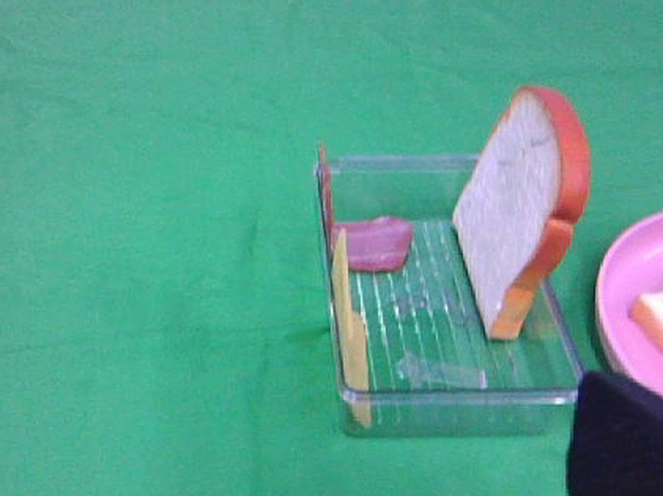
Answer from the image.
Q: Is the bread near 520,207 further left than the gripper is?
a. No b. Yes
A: a.
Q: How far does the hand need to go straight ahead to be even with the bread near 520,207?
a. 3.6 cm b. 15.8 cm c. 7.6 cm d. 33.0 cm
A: d.
